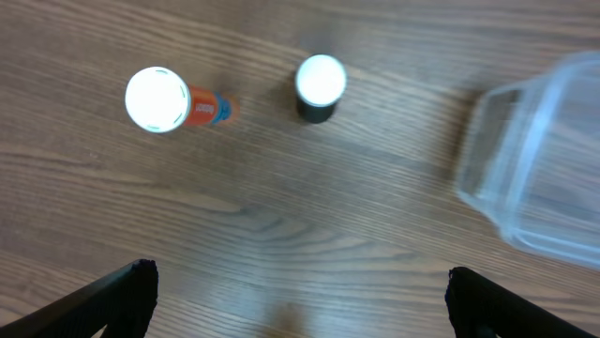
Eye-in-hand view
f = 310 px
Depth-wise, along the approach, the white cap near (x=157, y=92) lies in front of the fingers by 9.2 centimetres.
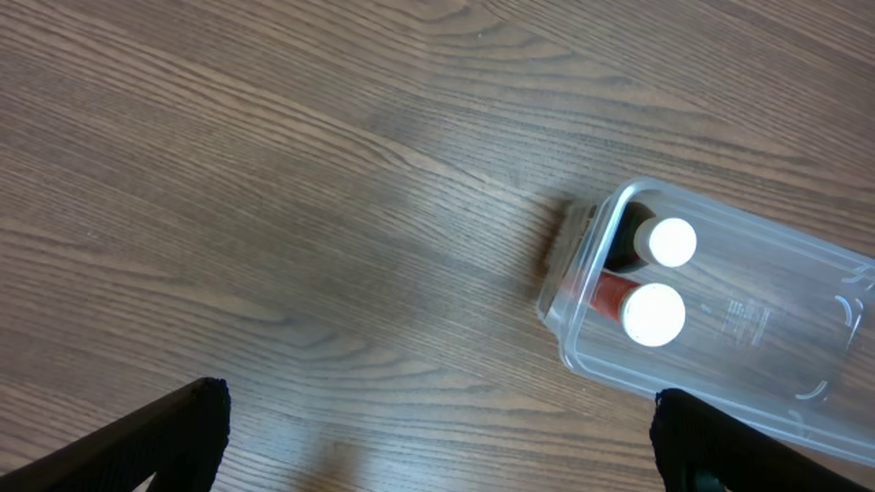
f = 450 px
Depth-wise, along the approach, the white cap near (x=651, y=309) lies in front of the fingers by 12.8 centimetres.
